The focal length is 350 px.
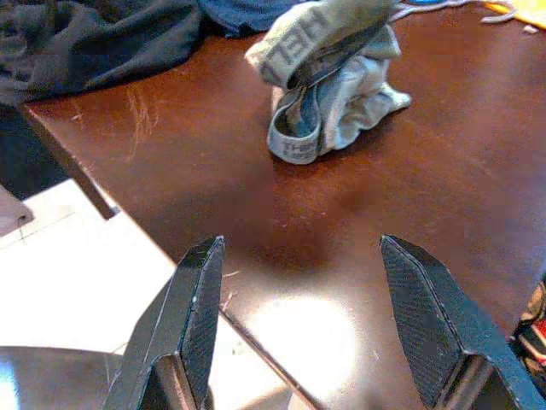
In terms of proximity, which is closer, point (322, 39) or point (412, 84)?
point (322, 39)

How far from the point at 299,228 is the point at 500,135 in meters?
0.191

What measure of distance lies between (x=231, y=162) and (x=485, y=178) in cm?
20.0

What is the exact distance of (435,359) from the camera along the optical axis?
0.076 m

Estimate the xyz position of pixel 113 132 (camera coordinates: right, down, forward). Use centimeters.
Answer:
(-15.8, -7.0, 35.2)

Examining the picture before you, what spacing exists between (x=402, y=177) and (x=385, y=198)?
2.7cm

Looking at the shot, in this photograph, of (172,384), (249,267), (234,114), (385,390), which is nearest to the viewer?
(172,384)

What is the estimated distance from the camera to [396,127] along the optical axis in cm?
31.0

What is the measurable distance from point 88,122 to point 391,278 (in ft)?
1.195

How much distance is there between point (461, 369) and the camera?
2.70 inches

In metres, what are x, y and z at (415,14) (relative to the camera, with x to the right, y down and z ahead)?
(0.195, -0.253, 0.467)

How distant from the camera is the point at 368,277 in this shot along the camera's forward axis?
0.214 meters

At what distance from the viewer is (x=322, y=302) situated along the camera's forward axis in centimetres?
20.7

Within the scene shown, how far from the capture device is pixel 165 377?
6.8 centimetres

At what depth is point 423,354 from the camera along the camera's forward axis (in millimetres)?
83

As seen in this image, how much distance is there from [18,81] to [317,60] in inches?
13.28

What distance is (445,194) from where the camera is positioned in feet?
0.827

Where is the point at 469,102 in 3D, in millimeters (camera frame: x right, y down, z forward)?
(187, -94, 325)

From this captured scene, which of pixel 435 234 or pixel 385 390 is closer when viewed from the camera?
pixel 385 390

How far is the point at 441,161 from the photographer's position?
27.5cm

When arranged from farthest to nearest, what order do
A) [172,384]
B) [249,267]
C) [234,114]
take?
[234,114], [249,267], [172,384]

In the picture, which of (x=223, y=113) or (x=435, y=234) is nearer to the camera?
(x=435, y=234)

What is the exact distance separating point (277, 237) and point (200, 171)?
4.04 inches
